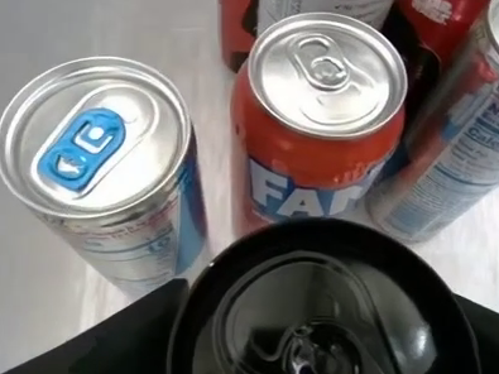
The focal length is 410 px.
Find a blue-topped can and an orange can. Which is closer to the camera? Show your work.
Blue-topped can: pixel (96, 142), depth ≈ 11.0 cm
Orange can: pixel (321, 81), depth ≈ 13.6 cm
Comparison: 11.0 < 13.6
Closer to the camera: blue-topped can
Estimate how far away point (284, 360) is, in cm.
7.3
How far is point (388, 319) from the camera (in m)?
0.08
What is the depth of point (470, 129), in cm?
16.0
